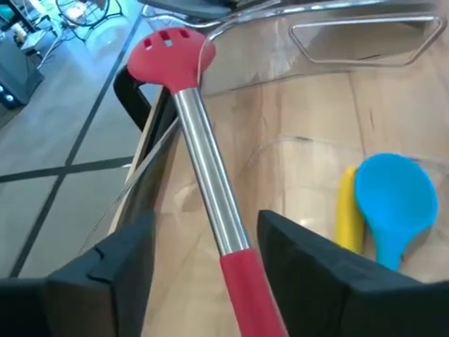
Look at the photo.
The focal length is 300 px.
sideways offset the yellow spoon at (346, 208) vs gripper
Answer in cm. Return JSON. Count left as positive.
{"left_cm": -8.9}
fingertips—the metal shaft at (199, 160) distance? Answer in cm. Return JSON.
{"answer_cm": 7.6}
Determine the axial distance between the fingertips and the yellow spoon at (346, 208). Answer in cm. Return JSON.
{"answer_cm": 6.7}
